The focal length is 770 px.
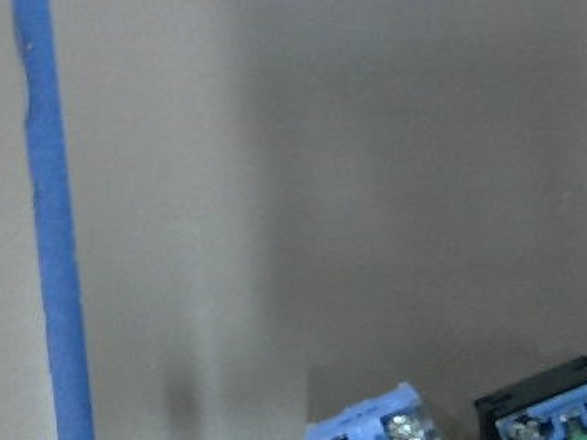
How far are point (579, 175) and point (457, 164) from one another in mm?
30

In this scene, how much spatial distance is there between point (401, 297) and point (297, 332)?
27mm

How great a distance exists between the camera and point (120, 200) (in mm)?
195

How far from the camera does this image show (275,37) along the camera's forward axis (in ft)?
0.640

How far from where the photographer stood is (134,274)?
0.638 feet

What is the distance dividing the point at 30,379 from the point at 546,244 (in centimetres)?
13.4

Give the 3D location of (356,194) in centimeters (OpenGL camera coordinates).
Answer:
(1.6, 0.6, -19.3)

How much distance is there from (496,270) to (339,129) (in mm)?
53

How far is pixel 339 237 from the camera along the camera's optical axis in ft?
0.633

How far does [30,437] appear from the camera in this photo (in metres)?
0.194

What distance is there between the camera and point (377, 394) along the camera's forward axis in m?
0.191

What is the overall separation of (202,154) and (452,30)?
2.71 inches

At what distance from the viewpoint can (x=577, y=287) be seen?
0.190 metres

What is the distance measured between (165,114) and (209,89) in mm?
12

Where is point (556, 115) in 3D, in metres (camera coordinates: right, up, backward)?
(0.065, 0.026, -0.192)

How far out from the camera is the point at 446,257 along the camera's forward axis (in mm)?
192

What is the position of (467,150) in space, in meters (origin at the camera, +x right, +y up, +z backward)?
(0.043, 0.017, -0.192)

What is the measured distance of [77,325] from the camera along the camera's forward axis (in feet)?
0.639
